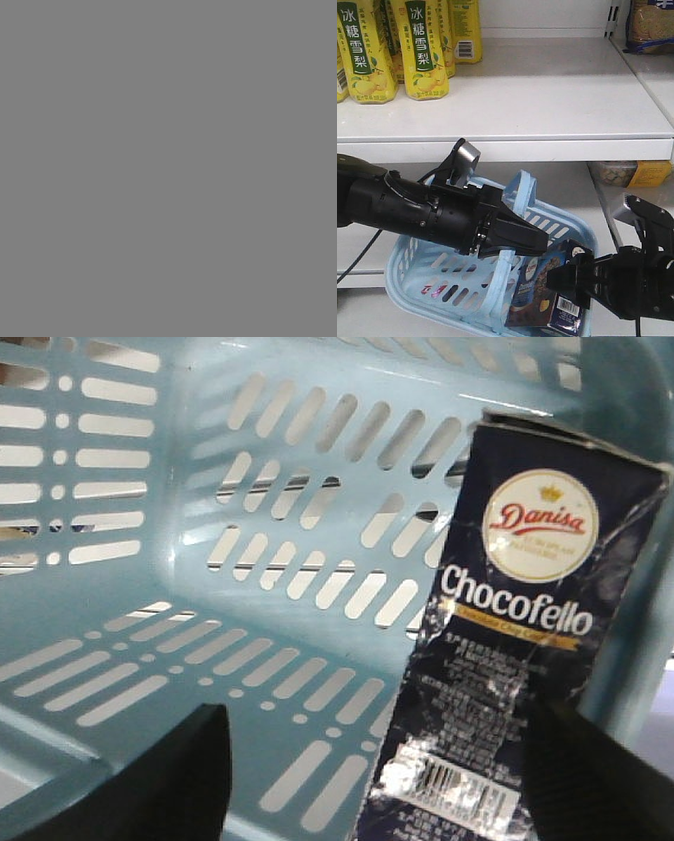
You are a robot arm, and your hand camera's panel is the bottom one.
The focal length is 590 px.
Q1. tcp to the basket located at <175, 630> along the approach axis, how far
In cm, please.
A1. 18 centimeters

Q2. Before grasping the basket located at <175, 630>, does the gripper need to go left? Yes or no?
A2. yes

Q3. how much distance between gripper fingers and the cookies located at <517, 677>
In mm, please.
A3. 34 millimeters

